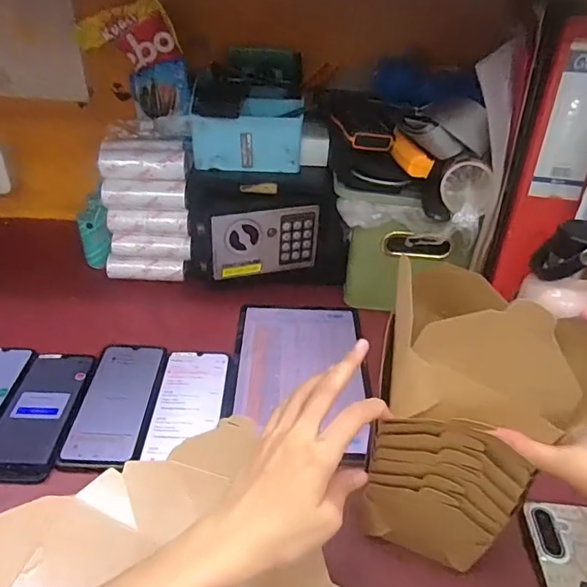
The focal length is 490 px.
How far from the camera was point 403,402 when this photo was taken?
1.109 ft

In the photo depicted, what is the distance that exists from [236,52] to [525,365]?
59.3 centimetres

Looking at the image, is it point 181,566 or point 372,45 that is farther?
point 372,45

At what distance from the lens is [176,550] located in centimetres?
28.6

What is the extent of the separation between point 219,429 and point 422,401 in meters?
0.206

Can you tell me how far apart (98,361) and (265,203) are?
1.009ft

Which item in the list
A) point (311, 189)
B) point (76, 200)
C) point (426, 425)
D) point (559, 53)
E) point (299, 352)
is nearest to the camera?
point (426, 425)

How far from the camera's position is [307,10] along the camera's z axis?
2.287 feet

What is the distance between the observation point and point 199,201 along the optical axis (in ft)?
2.211

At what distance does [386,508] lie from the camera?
405 millimetres

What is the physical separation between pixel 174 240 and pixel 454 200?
377 mm

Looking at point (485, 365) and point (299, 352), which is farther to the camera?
point (299, 352)

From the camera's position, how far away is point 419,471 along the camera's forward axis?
1.105ft

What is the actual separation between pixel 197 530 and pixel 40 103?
2.370 feet

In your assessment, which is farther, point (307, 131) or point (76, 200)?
point (76, 200)

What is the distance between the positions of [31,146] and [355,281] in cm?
57.0

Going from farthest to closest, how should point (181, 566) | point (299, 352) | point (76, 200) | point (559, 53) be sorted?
1. point (76, 200)
2. point (299, 352)
3. point (559, 53)
4. point (181, 566)

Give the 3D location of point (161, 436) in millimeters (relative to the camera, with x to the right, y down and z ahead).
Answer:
(-137, 148, 501)

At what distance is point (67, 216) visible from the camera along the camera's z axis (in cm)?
84.1

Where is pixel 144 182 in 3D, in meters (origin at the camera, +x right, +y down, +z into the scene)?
(-0.200, -0.149, 0.645)

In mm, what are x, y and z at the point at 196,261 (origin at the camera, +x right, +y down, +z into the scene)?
(-143, -48, 715)

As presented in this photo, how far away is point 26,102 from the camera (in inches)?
29.45

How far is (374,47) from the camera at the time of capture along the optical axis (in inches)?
28.78
